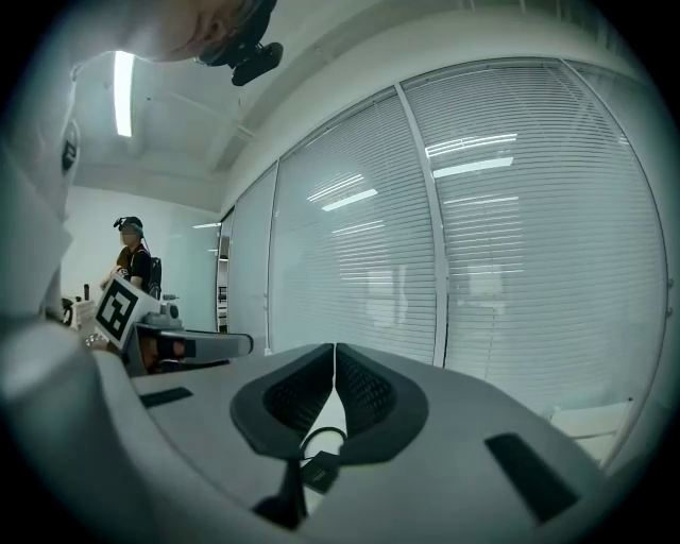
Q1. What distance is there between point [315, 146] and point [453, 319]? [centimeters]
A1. Roughly 131.2 cm in a straight line.

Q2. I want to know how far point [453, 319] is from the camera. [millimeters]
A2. Estimated at 461 mm.

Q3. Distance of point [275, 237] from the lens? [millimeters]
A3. The camera is 1153 mm from point [275, 237].

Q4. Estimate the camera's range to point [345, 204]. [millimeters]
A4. Roughly 778 mm.

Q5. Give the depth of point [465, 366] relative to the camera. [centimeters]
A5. The depth is 41.1 cm.

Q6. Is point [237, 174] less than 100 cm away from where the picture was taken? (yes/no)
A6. No

